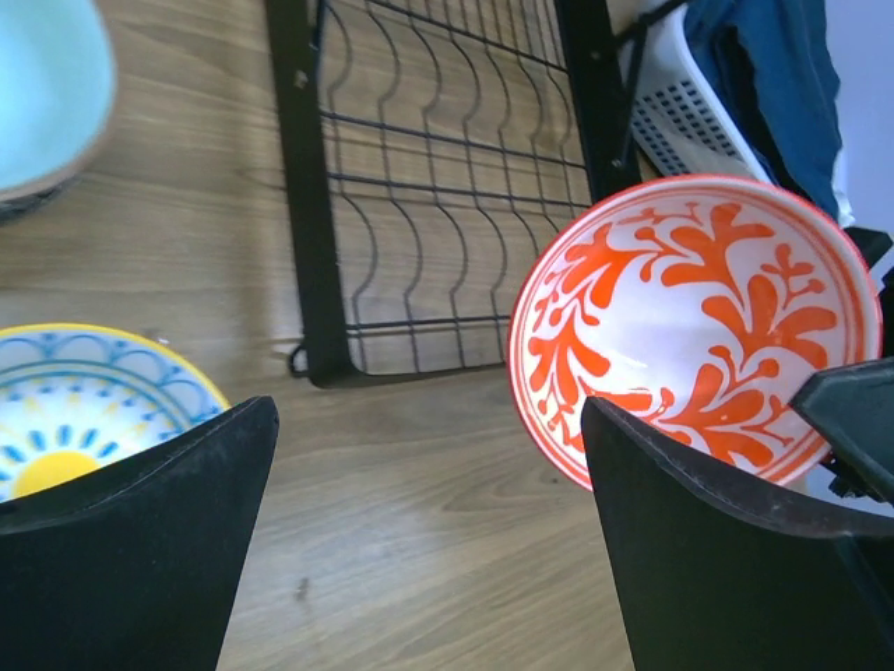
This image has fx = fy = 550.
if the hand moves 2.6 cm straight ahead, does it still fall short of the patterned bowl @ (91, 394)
yes
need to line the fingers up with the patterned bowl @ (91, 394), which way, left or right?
Going by the photo, left.
